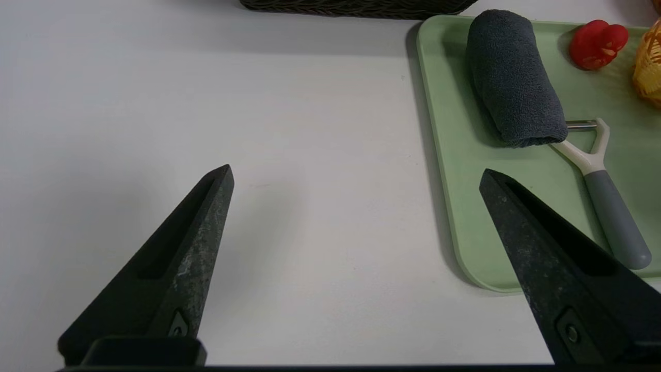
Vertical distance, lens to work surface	25.4cm
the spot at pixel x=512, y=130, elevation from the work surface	3.1cm
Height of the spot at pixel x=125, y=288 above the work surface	17.6cm
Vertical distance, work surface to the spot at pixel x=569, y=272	18.4cm
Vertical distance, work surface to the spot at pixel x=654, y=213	0.0cm
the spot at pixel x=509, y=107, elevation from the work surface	3.6cm
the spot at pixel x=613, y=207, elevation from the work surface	2.0cm
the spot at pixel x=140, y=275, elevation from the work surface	17.3cm
